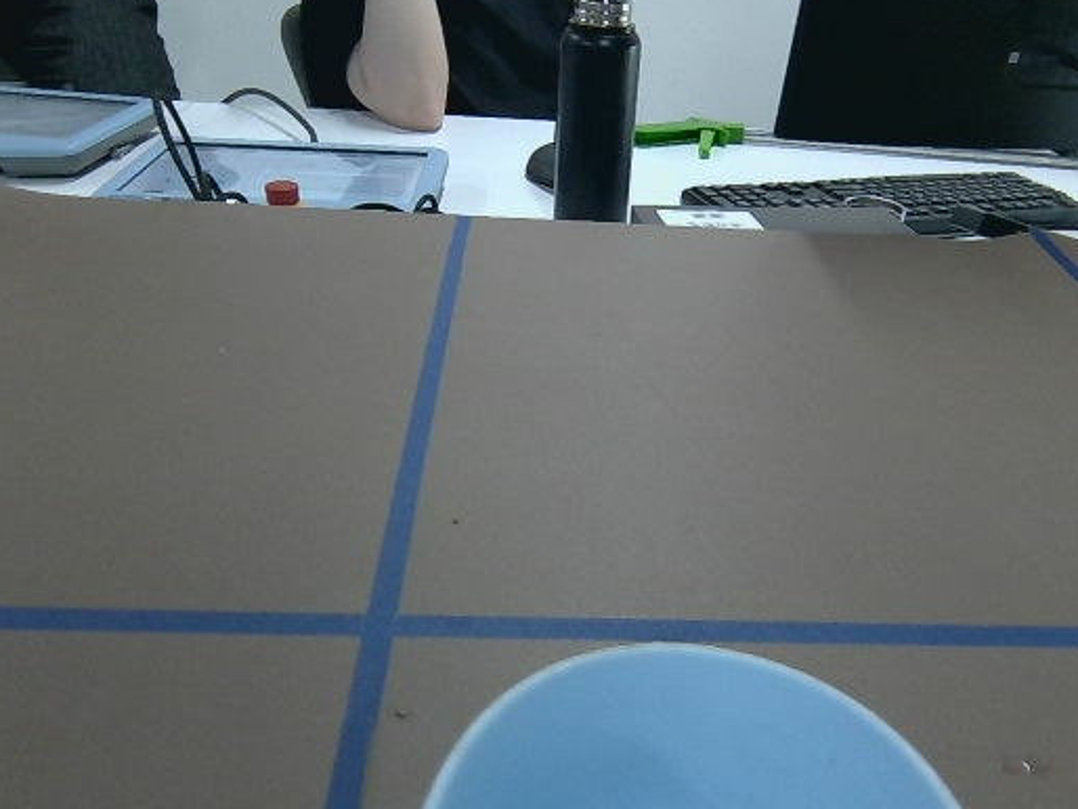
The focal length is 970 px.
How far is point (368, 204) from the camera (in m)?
0.868
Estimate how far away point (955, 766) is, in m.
0.283
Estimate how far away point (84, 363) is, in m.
0.451
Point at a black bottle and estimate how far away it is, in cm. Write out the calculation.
Position in the image: (600, 47)
Edges: (558, 95), (633, 99)
Apparent size = sqrt((633 - 558)**2 + (99 - 95)**2) = 75 px
Actual size ~ 6.6 cm
Depth = focal length * actual size / apparent size = 970 * 6.6 / 75 = 85.4 cm
